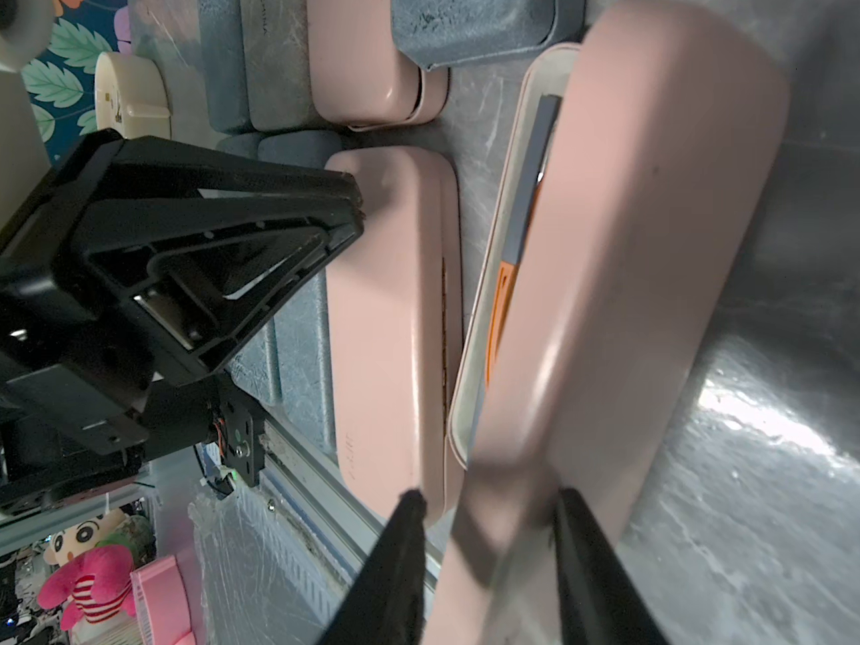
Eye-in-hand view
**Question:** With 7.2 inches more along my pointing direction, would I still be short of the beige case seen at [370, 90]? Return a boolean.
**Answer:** False

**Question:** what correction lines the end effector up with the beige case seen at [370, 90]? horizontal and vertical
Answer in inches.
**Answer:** left 1.7, up 2.5

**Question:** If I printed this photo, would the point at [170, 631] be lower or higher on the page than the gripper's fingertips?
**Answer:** Lower

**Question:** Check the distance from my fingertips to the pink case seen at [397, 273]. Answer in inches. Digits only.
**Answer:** 4.3

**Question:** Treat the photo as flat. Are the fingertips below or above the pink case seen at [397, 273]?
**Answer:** Below

